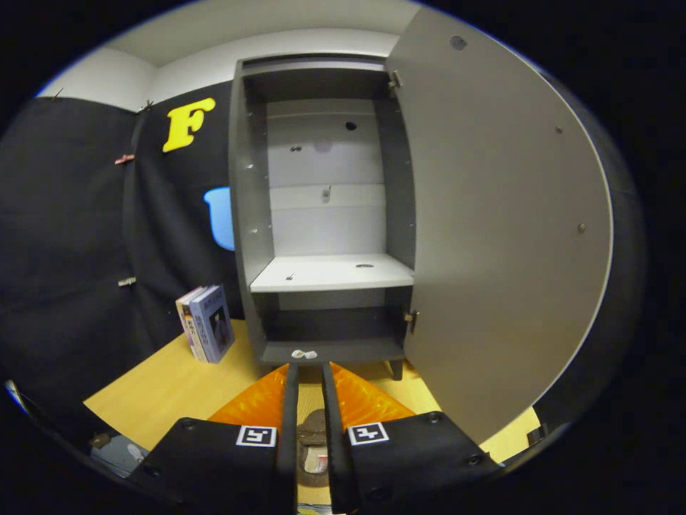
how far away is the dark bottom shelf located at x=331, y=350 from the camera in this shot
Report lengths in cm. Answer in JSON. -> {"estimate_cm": 49.5}
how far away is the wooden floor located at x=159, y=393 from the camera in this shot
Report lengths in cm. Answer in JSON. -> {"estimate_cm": 36.4}
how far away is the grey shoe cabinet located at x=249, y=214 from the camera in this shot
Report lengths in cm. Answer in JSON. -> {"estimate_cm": 44.0}
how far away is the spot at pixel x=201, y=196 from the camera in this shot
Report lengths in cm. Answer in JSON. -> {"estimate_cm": 70.4}
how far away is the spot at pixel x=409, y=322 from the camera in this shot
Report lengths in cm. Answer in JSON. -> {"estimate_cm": 48.0}
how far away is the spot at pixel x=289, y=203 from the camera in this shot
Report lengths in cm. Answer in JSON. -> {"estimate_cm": 68.0}
